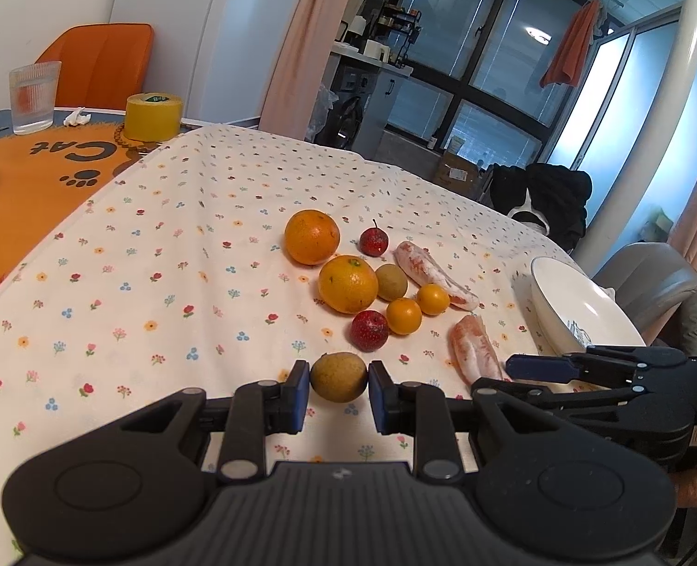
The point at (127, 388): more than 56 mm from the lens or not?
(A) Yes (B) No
A
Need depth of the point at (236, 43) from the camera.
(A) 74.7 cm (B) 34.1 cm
A
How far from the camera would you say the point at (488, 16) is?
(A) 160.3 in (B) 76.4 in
B
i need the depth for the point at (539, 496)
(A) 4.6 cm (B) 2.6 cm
A
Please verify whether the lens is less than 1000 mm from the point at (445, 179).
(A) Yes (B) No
B
